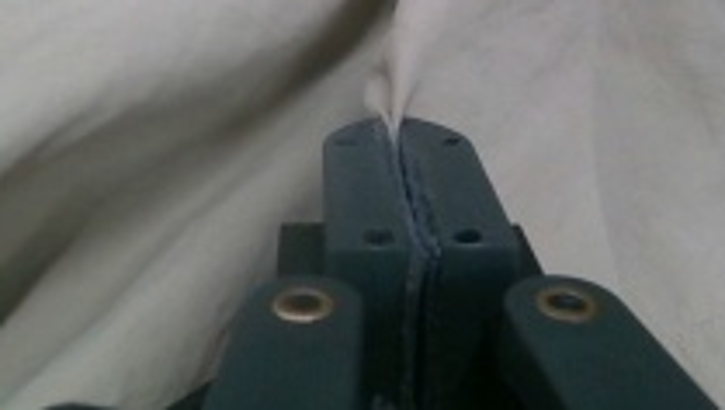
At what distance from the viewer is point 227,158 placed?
0.440 ft

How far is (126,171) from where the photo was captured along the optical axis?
124mm

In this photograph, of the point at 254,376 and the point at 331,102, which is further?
the point at 331,102

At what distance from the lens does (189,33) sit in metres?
0.127

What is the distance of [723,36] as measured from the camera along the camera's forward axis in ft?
0.611

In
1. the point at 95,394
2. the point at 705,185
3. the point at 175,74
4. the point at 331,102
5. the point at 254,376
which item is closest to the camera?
the point at 254,376

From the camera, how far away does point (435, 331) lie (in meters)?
0.081

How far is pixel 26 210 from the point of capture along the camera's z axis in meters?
0.113

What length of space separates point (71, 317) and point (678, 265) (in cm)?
12.4

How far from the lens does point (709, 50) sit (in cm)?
18.5

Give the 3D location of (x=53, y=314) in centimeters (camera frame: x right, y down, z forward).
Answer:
(-4.8, 1.7, 11.6)

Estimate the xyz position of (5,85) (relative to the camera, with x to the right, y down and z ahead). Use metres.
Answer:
(-0.056, -0.019, 0.114)

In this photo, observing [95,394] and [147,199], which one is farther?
[147,199]

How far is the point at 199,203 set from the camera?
12.8cm

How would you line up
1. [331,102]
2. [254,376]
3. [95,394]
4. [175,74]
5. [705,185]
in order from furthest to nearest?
[705,185]
[331,102]
[175,74]
[95,394]
[254,376]

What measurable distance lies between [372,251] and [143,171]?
6.1cm

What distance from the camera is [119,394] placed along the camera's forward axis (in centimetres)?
10.1

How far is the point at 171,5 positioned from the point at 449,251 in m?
0.077

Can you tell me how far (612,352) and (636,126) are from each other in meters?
0.120

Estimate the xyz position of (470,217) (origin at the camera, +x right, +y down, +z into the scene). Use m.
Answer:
(0.012, 0.001, 0.085)

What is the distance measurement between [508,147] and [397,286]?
0.266 feet

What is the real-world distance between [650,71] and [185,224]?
0.117 metres

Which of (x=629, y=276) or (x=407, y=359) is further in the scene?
(x=629, y=276)
